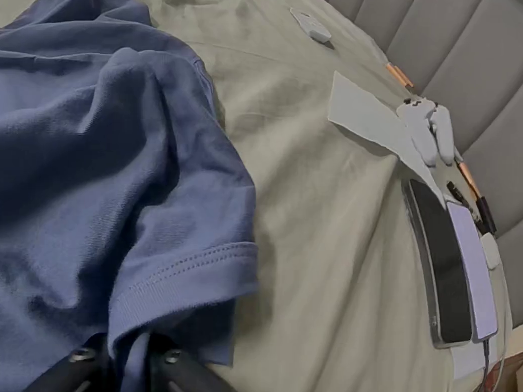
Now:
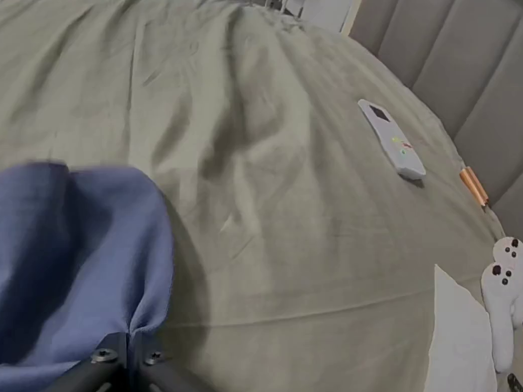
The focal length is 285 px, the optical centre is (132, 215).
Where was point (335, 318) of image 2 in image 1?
[244, 53]
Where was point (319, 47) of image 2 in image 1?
out of view
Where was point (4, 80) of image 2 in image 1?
out of view
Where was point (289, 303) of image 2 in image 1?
[213, 42]
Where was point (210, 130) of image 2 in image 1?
out of view
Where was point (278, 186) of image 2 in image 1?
[211, 15]
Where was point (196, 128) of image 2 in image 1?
out of view
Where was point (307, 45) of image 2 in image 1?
out of view
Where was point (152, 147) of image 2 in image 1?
out of view
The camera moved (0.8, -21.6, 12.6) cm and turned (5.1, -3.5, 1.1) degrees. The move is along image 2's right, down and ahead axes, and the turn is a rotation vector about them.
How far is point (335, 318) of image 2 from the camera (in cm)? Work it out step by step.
Same point in image 1: (244, 53)
Lens distortion: too large to triangulate
Estimated depth ≈ 14.0 cm
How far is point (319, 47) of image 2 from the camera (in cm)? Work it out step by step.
Same point in image 1: out of view, so can't triangulate
Estimated depth ≈ 43.0 cm
